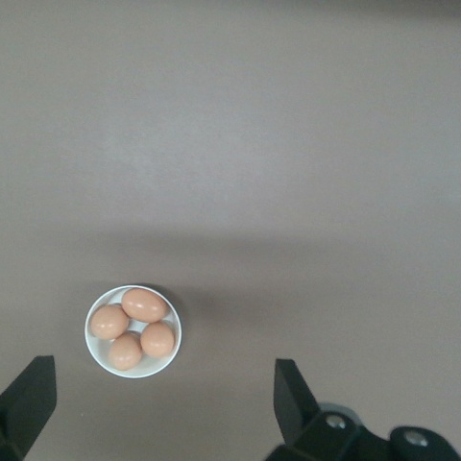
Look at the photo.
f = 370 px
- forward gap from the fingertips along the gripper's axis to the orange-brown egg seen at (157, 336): 28.4 centimeters
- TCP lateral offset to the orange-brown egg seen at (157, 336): left 3.0 centimeters
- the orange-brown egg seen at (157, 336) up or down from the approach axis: down
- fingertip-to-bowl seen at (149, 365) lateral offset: left 4.2 centimeters
